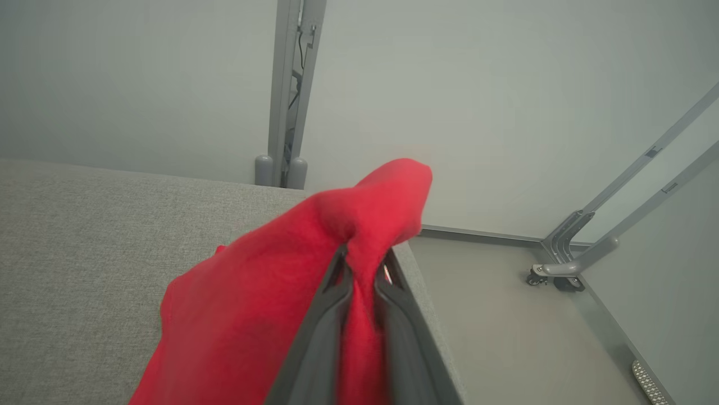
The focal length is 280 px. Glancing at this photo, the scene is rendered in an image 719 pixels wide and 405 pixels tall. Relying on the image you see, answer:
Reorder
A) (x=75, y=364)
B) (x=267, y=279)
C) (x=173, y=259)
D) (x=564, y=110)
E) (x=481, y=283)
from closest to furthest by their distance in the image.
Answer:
(x=267, y=279), (x=75, y=364), (x=173, y=259), (x=564, y=110), (x=481, y=283)

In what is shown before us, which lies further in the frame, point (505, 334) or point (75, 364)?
point (505, 334)

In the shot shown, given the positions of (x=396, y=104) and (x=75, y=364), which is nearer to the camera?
(x=75, y=364)

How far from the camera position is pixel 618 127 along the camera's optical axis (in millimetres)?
687

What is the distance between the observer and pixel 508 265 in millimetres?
1048

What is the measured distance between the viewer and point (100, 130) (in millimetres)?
504

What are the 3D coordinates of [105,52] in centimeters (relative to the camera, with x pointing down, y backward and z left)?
(-28.0, -42.3, 40.7)

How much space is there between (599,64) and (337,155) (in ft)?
1.915

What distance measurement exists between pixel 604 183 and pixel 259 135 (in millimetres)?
1012

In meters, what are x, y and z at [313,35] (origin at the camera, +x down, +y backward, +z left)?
(-0.324, -0.466, 0.078)

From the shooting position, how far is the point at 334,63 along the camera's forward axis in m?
0.500

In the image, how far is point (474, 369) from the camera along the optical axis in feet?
2.339

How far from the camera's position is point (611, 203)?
0.866 m

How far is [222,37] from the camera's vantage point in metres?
0.443

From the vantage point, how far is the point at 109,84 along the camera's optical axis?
0.455m

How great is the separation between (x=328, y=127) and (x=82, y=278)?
1.551 ft

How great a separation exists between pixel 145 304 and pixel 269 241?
0.177m
